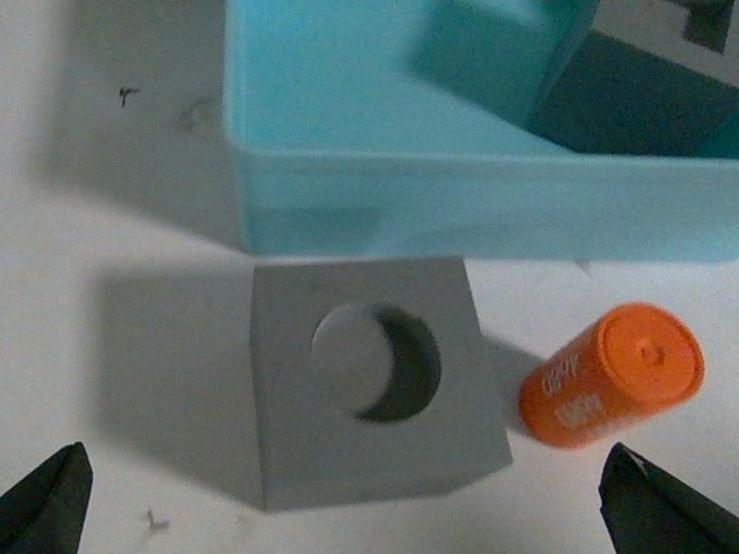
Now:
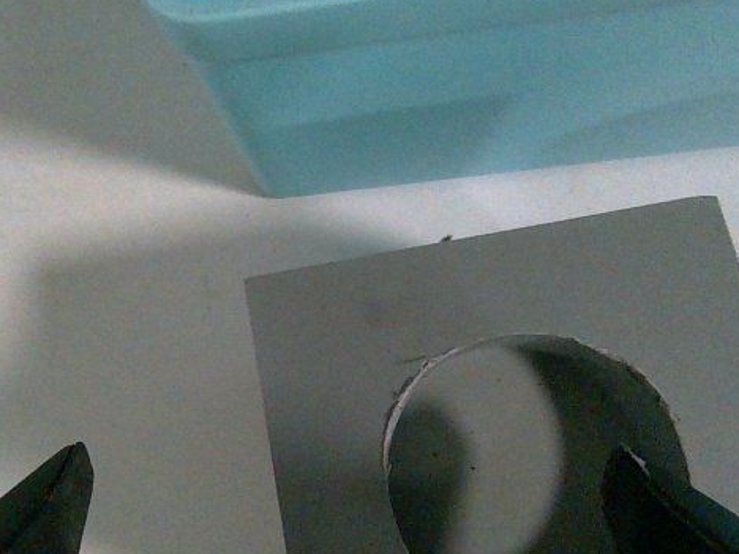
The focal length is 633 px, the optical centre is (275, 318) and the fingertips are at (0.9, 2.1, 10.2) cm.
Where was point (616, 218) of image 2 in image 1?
[420, 261]
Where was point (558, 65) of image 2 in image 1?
[409, 197]
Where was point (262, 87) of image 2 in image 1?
[265, 187]
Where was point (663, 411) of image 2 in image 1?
[432, 338]
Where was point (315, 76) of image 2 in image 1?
[293, 185]
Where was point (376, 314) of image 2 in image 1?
[314, 287]
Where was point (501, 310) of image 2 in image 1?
[369, 290]
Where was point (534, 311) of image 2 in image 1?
[383, 294]
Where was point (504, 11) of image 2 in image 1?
[385, 169]
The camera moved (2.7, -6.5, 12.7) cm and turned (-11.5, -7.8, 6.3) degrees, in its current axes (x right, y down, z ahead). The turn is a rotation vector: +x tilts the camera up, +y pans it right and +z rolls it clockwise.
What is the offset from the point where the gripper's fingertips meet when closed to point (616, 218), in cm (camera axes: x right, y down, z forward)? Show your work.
In image 1: (420, 261)
Lens distortion: small
Without the rotation = (420, 261) rotated by (11.5, 7.8, -6.3) degrees = (508, 101)
Parallax in y = 101 - 218 = -117 px
Pixels from centre = 101 - 318 = -217 px
Depth = (focal length · move down - pixels from centre · move ahead) / parallax = (633 · (-6.5) - (-217) · 12.7) / (-117) = (-4114.5 - (-2755.9)) / (-117) = -1358.6 / (-117) = 11.6 cm
Right of the camera = (x - centre x) · depth / focal length = (616 - 275) · 11.6 / 633 = 6.2 cm
Down from the camera = (y - centre y) · depth / focal length = (218 - 318) · 11.6 / 633 = -1.8 cm
Offset = (right, down, depth) - fingertips = (6.2, -1.8, 11.6) - (0.9, 2.1, 10.2) = (5.3, -3.9, 1.4) cm
Between the fingers? no
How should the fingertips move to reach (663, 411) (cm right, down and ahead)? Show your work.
In image 1: (432, 338)
Lens distortion: small
Without the rotation = (432, 338) rotated by (11.5, 7.8, -6.3) degrees = (525, 184)
Parallax in y = 184 - 411 = -227 px
Pixels from centre = 184 - 318 = -134 px
Depth = (focal length · move down - pixels from centre · move ahead) / parallax = (633 · (-6.5) - (-134) · 12.7) / (-227) = (-4114.5 - (-1701.8)) / (-227) = -2412.7 / (-227) = 10.6 cm
Right of the camera = (x - centre x) · depth / focal length = (663 - 275) · 10.6 / 633 = 6.5 cm
Down from the camera = (y - centre y) · depth / focal length = (411 - 318) · 10.6 / 633 = 1.6 cm
Offset = (right, down, depth) - fingertips = (6.5, 1.6, 10.6) - (0.9, 2.1, 10.2) = (5.6, -0.5, 0.4) cm
Between the fingers? no
